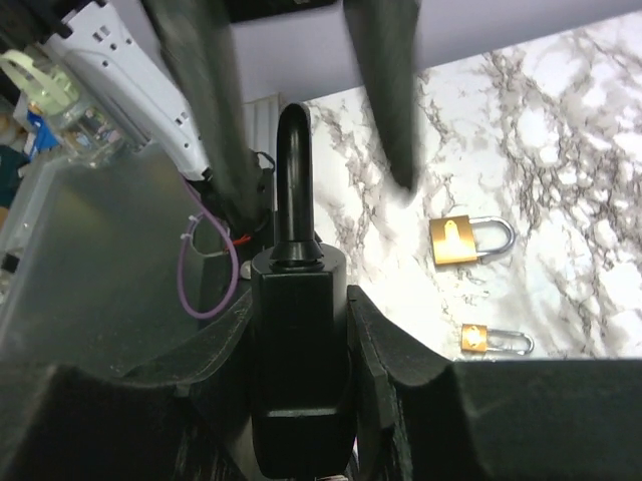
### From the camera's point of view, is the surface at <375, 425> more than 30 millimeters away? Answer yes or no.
Yes.

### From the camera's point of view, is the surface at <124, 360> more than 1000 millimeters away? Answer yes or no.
No.

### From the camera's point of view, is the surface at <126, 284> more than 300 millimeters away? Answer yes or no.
Yes.

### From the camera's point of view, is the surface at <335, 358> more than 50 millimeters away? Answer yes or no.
Yes.

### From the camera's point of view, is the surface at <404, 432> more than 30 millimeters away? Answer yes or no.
Yes.

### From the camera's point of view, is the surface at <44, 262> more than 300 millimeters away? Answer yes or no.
Yes.

